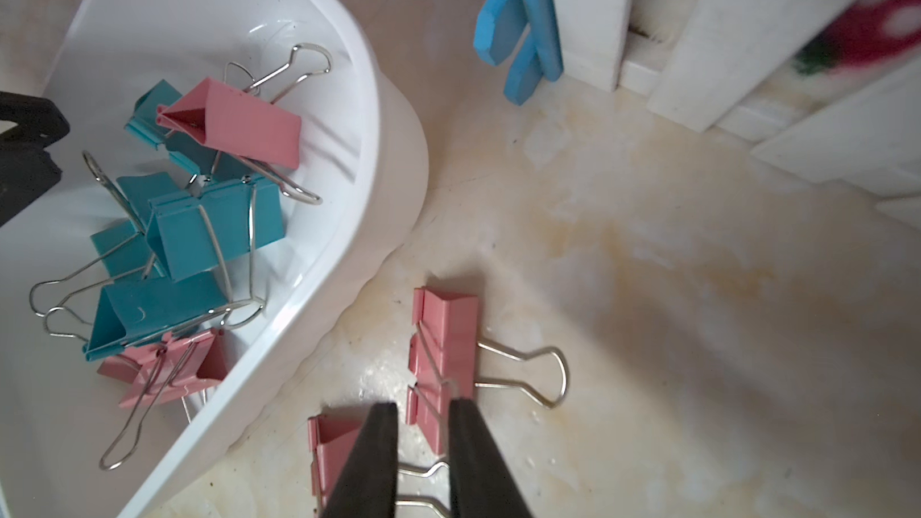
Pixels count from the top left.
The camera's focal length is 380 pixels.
sideways and up-down TCP shift to the storage box at pixel [371, 125]:
Left by 1.3 cm, up by 6.2 cm
TCP approach distance the pink clip at pixel [445, 344]:
4.0 cm
the storage box at pixel [371, 125] distance along gripper axis:
3.8 cm
